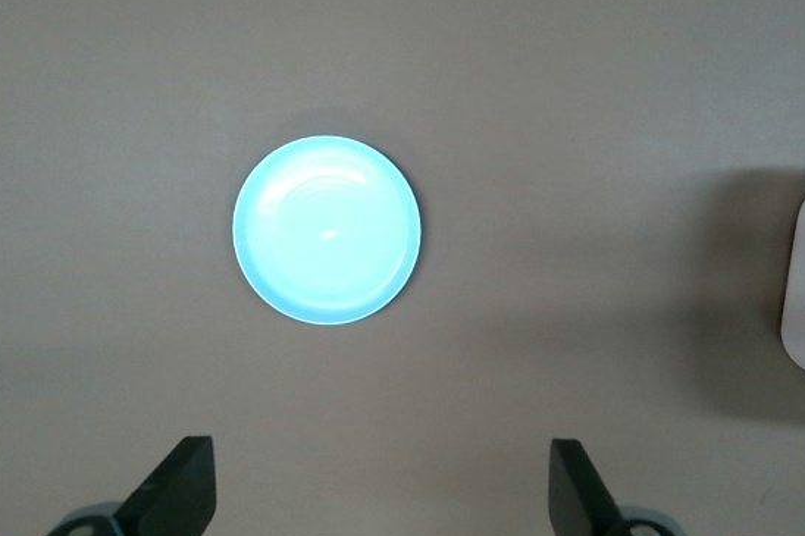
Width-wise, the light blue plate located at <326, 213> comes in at 0.186 m.
